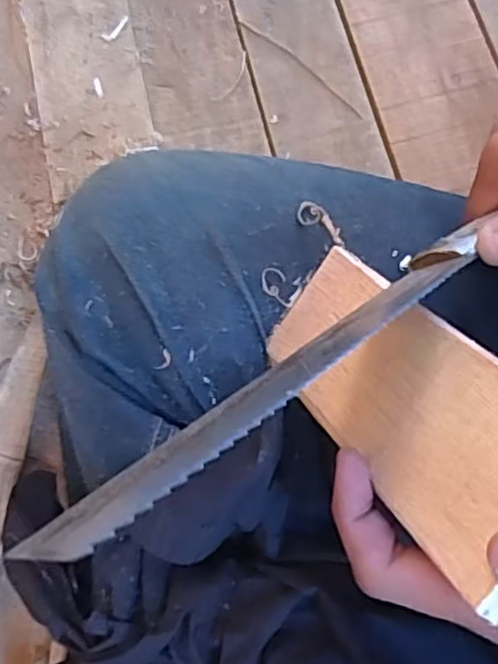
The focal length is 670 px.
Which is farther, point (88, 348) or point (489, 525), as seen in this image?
point (88, 348)

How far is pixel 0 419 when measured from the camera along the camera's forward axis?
1.512 ft

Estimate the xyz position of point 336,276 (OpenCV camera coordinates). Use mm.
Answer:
(38, -25, 294)

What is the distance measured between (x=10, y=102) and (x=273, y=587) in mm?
444

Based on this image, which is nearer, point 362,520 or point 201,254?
point 362,520

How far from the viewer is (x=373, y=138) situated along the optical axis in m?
0.537

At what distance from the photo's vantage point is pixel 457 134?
54.0 centimetres

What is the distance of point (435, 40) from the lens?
556 mm

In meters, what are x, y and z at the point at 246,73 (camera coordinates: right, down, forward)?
(-0.003, -0.221, 0.546)

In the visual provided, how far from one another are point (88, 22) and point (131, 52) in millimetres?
52

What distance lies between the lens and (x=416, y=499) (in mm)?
222

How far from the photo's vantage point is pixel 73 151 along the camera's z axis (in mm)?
530

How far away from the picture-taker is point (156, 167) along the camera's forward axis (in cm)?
31.9

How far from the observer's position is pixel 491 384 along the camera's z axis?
0.218m

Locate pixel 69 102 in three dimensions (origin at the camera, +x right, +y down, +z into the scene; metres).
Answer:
(-0.152, -0.195, 0.540)

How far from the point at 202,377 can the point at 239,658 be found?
4.33 inches

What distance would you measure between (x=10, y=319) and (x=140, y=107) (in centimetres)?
20.4

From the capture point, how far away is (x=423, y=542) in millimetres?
215

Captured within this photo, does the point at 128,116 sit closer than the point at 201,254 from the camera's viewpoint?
No

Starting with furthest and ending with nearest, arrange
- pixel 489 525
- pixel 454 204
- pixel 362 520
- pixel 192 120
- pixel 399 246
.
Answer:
pixel 192 120, pixel 454 204, pixel 399 246, pixel 362 520, pixel 489 525

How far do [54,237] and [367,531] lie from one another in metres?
0.200

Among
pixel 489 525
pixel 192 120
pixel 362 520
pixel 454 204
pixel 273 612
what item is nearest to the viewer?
pixel 489 525
